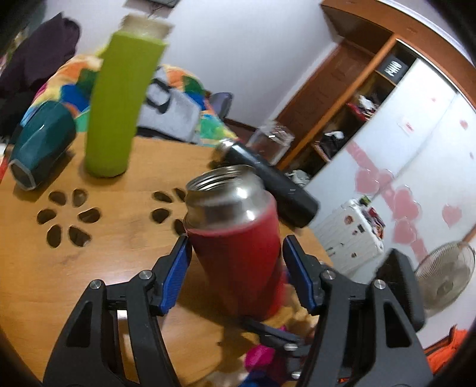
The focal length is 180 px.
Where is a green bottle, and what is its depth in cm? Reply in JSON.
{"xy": [119, 98], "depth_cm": 12.9}
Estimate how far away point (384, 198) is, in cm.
104.6
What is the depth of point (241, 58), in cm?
154.7
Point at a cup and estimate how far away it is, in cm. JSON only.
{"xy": [235, 247], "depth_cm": 9.1}
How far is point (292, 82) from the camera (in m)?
2.12
